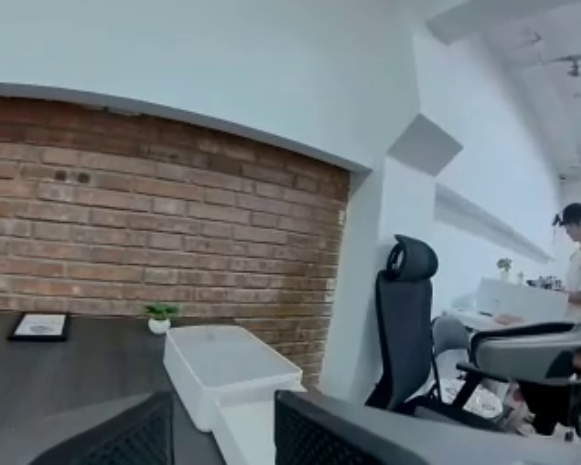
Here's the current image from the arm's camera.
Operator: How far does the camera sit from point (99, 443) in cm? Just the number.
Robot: 5.0
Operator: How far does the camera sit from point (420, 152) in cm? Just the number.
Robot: 120.3
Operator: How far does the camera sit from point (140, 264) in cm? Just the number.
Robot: 78.7
